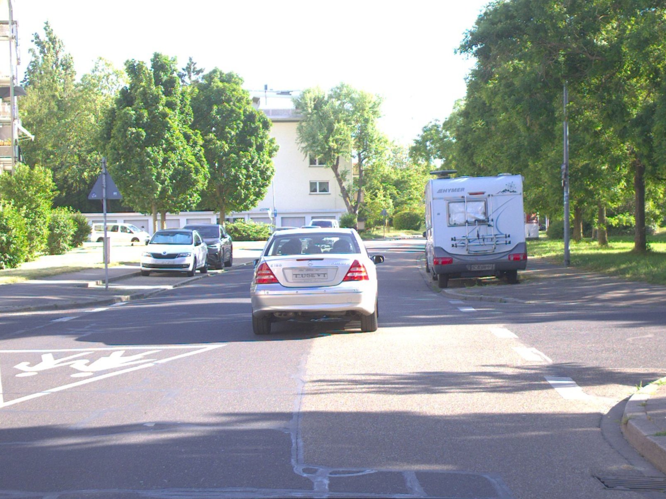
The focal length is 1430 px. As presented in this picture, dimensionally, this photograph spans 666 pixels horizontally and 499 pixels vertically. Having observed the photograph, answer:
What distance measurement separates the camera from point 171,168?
237ft

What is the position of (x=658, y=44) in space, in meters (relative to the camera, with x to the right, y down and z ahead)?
(7.45, -4.66, 32.57)

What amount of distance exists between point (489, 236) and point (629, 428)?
76.1 feet

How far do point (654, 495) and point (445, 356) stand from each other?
7489mm

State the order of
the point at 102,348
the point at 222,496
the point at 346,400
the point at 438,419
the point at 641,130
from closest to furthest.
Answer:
the point at 222,496
the point at 438,419
the point at 346,400
the point at 102,348
the point at 641,130

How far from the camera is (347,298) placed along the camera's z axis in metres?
17.9

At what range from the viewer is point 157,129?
237ft

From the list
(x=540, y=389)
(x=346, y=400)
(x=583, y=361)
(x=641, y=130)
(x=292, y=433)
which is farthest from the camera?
(x=641, y=130)

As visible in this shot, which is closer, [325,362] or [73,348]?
[325,362]

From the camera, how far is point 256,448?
32.3 feet

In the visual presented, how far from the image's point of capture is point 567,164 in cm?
4239

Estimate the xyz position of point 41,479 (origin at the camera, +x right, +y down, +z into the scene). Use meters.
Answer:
(-1.78, 1.40, 8.73)

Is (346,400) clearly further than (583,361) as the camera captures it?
No

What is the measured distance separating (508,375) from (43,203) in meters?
46.1

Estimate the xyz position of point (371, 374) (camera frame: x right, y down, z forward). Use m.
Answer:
(0.39, 1.25, 14.26)

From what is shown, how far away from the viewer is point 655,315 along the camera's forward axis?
2219cm

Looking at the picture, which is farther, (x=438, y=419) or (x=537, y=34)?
(x=537, y=34)

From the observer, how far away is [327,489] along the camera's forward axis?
27.5 feet

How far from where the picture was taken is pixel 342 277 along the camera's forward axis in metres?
17.9

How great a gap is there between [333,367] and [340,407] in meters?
3.06

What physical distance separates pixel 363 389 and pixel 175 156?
60.0 m

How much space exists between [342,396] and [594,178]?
31109 millimetres

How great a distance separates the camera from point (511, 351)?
54.1 ft
